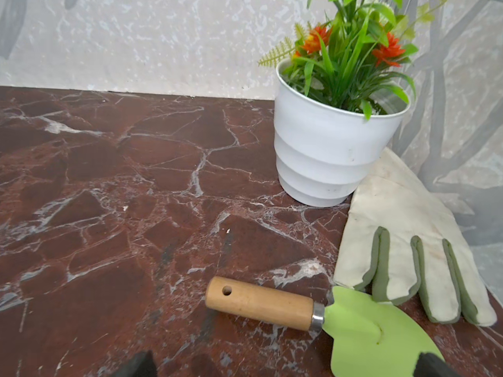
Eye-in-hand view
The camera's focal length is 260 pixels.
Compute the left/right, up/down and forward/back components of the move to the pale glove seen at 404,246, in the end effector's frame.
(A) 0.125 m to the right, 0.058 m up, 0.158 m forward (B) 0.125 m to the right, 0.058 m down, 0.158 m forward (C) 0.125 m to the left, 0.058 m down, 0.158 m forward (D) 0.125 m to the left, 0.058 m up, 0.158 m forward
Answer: B
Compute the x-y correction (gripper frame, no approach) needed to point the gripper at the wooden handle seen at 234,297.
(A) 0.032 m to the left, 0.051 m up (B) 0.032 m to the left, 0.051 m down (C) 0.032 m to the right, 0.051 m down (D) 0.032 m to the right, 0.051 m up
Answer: B
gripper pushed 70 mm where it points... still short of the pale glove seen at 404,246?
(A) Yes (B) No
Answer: A
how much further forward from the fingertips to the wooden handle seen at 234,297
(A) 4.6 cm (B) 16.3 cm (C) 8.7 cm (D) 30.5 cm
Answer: C
